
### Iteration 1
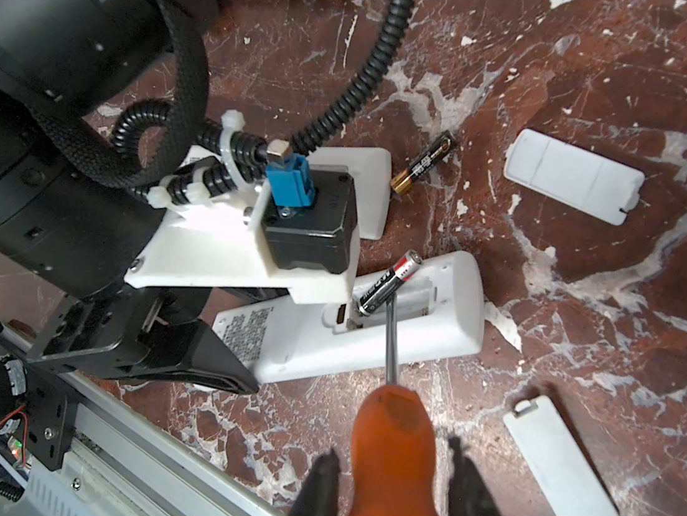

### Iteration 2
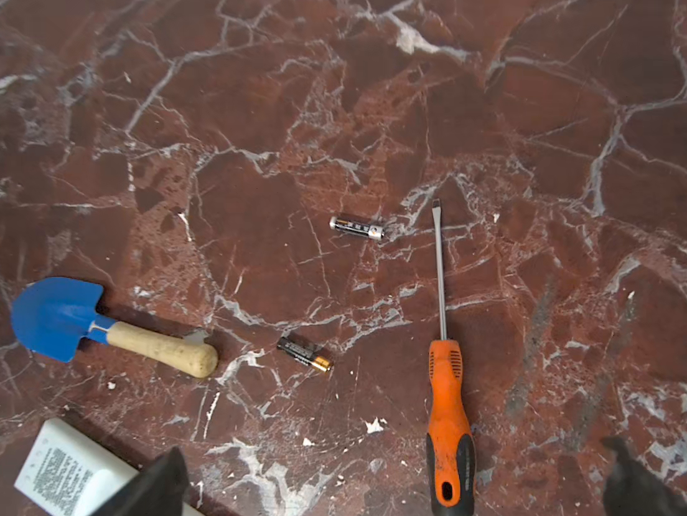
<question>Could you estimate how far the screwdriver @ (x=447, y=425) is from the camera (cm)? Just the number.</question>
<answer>26.3</answer>
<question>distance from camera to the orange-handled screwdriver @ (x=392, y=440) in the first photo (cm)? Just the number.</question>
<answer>8.8</answer>
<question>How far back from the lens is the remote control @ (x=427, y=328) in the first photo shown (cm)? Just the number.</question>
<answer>19.2</answer>
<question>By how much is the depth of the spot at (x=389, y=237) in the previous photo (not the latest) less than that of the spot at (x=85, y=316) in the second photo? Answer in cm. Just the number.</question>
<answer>12.8</answer>
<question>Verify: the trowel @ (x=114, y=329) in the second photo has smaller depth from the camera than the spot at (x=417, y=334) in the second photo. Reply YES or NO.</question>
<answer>NO.</answer>
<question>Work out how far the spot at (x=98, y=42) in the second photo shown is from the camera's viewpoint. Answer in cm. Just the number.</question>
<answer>45.6</answer>
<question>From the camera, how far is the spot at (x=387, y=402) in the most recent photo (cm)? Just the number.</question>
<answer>30.3</answer>
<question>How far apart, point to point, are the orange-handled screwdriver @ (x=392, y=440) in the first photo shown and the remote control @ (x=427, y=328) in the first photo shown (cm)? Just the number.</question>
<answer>10.8</answer>
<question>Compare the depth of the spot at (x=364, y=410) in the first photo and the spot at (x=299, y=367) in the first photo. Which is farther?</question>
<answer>spot at (x=299, y=367) in the first photo</answer>
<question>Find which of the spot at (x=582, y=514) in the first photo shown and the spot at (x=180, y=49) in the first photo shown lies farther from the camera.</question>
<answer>spot at (x=582, y=514) in the first photo shown</answer>
